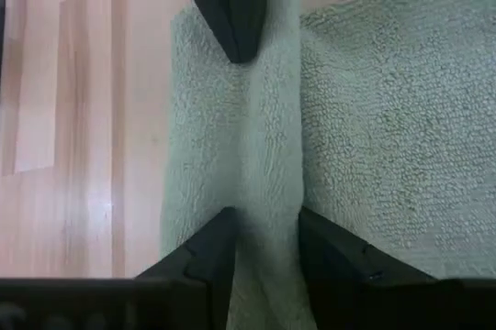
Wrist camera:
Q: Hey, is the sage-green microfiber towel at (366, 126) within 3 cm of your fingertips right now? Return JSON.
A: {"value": false}
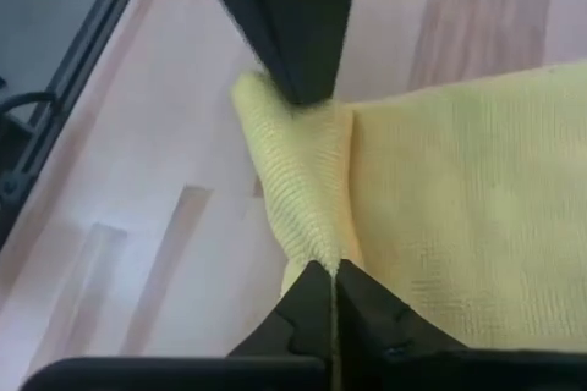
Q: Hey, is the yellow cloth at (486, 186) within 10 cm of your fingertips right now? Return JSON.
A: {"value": true}
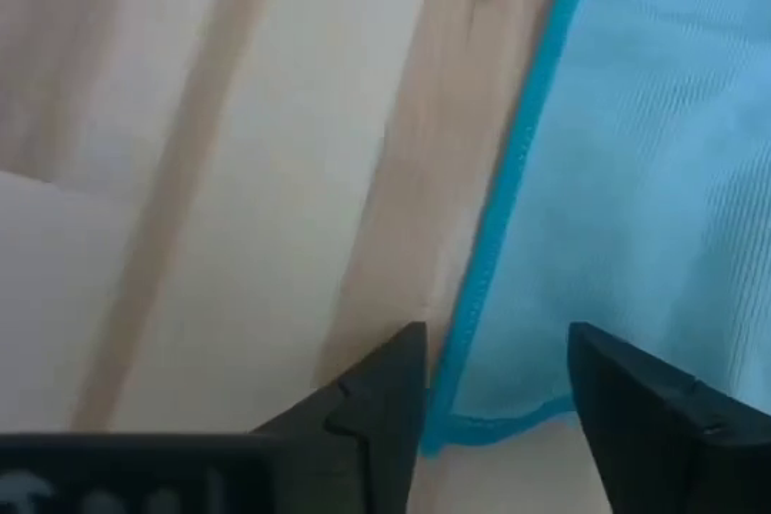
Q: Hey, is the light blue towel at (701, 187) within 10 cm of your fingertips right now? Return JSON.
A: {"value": true}
